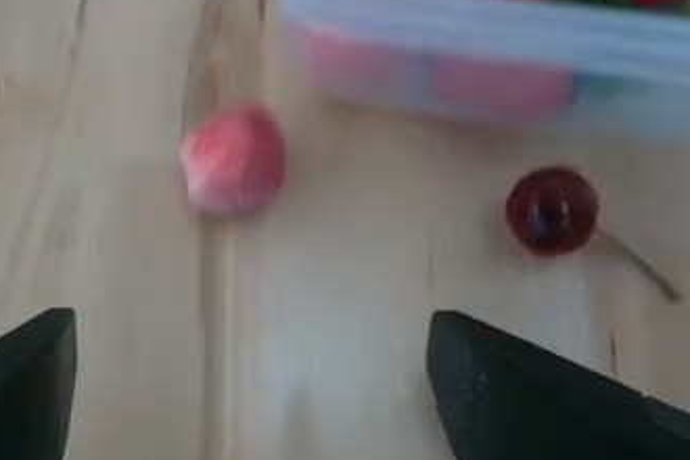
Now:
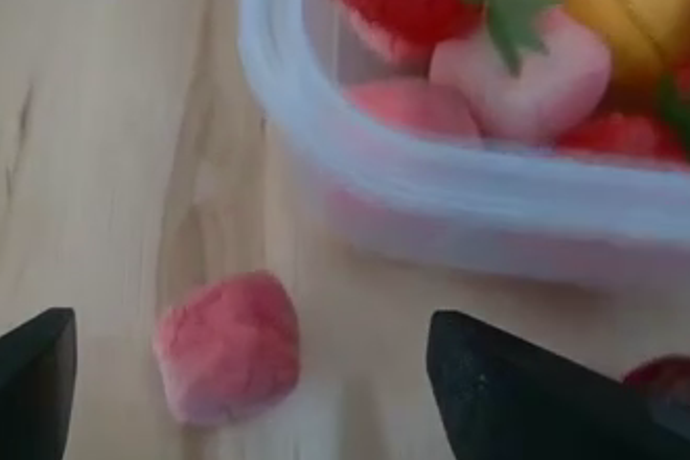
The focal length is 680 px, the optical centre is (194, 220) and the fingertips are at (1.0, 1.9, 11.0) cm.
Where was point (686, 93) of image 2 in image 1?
out of view
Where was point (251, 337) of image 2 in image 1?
[249, 140]
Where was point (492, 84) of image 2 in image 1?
out of view
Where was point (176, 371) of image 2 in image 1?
[197, 169]
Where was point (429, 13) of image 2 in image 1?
out of view
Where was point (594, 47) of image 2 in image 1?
out of view
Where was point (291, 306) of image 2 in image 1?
[280, 132]
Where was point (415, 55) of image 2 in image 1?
out of view
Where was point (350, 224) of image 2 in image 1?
[326, 78]
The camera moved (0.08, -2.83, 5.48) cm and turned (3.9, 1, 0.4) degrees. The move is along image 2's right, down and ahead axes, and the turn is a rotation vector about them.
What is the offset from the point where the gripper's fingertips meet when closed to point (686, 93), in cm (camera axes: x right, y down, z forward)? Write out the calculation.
Same point in image 1: out of view, so can't triangulate
Depth ≈ 12.8 cm
Right of the camera = (x - centre x) · depth / focal length = (686 - 194) · 12.8 / 680 = 9.3 cm
Down from the camera = (y - centre y) · depth / focal length = (93 - 220) · 12.8 / 680 = -2.4 cm
Offset = (right, down, depth) - fingertips = (9.3, -2.4, 12.8) - (1.0, 1.9, 11.0) = (8.3, -4.3, 1.8) cm
If I closed now, would that point be between the fingertips? no
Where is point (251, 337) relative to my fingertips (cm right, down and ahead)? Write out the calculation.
Same point in image 1: (249, 140)
Lens distortion: small
Without the rotation = (249, 140) rotated by (-3.9, -1, -0.4) degrees = (236, 186)
Disparity in y = 186 - 337 = -151 px
Pixels from centre = 186 - 220 = -34 px
Depth = (focal length · move down - pixels from centre · move ahead) / disparity = (680 · (-2.83) - (-34) · 5.48) / (-151) = (-1924.4 - (-186.32)) / (-151) = -1738.08 / (-151) = 11.5 cm
Right of the camera = (x - centre x) · depth / focal length = (251 - 194) · 11.5 / 680 = 1.0 cm
Down from the camera = (y - centre y) · depth / focal length = (337 - 220) · 11.5 / 680 = 2.0 cm
Offset = (right, down, depth) - fingertips = (1.0, 2.0, 11.5) - (1.0, 1.9, 11.0) = (0.0, 0.1, 0.5) cm
If I closed now, would that point be between the fingertips? yes
